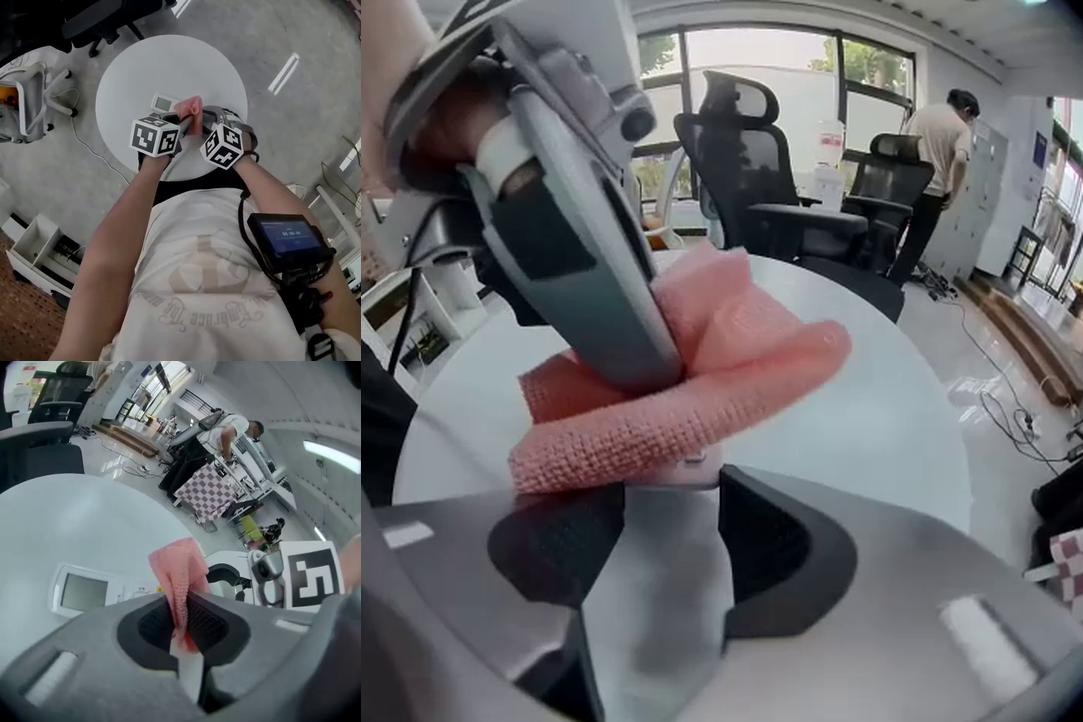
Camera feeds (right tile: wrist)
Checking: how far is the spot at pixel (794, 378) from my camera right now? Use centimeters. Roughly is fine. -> ~8 cm
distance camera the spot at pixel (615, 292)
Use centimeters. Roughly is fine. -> ~6 cm
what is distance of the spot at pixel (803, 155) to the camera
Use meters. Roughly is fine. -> ~2.07 m
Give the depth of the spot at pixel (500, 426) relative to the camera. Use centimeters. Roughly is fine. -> ~12 cm
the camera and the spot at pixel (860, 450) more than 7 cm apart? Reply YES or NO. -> YES
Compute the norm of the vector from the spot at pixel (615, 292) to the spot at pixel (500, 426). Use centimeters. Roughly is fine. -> ~16 cm
